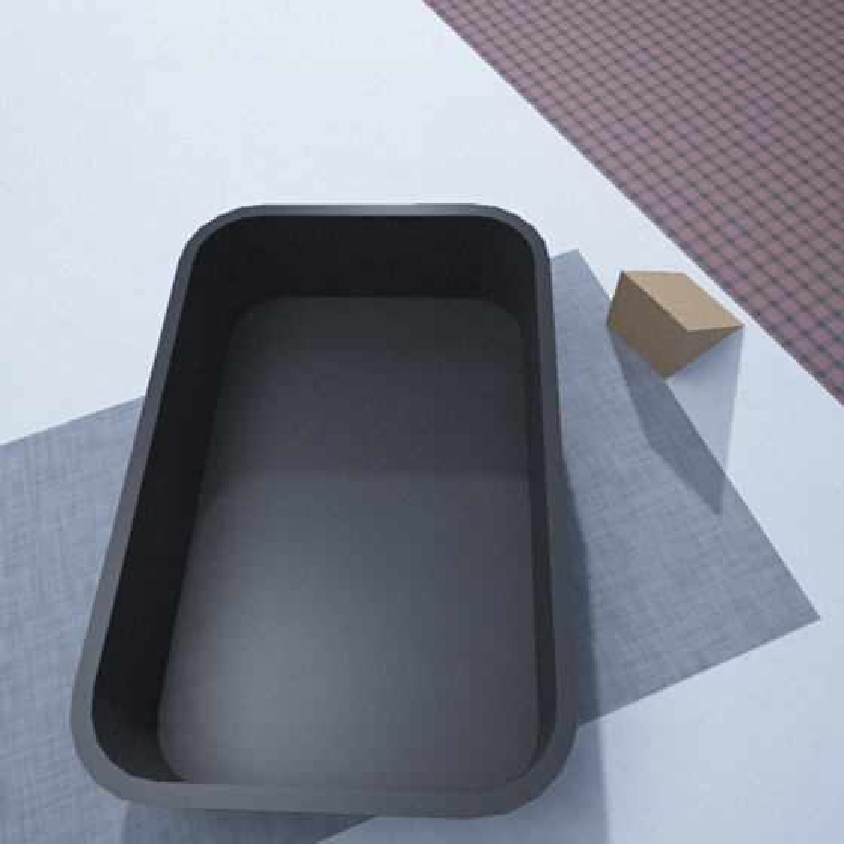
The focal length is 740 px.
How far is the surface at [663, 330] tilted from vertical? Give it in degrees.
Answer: roughly 0°
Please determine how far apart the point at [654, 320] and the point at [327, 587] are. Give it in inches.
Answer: roughly 8 inches
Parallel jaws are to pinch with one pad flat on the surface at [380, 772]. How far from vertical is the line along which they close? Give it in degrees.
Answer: roughly 0°
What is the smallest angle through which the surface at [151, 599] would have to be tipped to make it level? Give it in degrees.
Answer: roughly 90°
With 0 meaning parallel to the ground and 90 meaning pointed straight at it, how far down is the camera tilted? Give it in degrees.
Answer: roughly 61°
